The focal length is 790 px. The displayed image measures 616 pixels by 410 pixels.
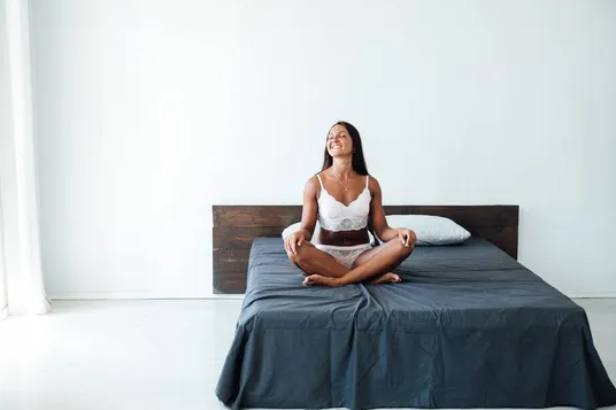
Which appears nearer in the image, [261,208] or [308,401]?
[308,401]

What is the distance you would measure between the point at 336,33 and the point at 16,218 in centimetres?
219

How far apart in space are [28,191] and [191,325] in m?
1.23

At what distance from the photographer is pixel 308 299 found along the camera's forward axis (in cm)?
334

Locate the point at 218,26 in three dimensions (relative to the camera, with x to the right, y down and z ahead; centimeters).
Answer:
(-54, -109, 482)

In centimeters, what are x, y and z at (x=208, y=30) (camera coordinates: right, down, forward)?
(-61, -107, 482)

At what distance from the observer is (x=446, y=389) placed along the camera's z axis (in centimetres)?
314

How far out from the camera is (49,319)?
4.50m

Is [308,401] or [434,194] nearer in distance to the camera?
[308,401]

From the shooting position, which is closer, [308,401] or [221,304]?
[308,401]

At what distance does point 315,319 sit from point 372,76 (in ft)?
7.19

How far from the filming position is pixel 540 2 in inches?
192

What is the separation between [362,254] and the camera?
148 inches

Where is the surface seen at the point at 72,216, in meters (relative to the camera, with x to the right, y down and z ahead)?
(-1.47, 0.07, 4.92)

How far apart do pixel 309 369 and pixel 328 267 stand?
1.94 feet

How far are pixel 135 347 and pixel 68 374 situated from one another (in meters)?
0.47

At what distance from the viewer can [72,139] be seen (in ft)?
15.9

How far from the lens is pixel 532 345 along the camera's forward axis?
3139 millimetres

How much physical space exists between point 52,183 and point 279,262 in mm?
1694

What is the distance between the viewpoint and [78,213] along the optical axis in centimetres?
492

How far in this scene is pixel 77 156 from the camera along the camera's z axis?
4876mm
